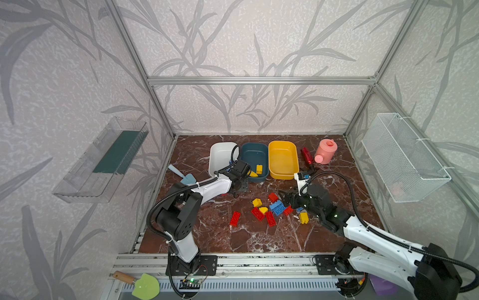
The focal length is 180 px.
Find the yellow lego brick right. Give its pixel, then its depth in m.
(303, 217), 0.845 m
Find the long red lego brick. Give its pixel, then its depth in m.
(235, 218), 0.861 m
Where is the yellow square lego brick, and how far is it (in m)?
(257, 202), 0.908 m
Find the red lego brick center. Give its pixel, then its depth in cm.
(259, 215), 87.2 cm
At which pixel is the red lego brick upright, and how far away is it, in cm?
(271, 220), 85.2 cm
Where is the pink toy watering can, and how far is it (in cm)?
(327, 148), 100.5 cm
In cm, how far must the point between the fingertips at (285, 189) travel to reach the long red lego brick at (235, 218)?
27.0
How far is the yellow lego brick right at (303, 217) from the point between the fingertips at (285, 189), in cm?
16.6
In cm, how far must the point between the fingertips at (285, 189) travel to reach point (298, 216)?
17.5
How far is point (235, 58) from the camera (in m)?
0.899
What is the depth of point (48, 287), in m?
0.515
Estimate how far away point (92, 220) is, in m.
0.664
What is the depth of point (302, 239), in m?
0.816
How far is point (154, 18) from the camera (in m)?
0.763
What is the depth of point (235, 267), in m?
0.758
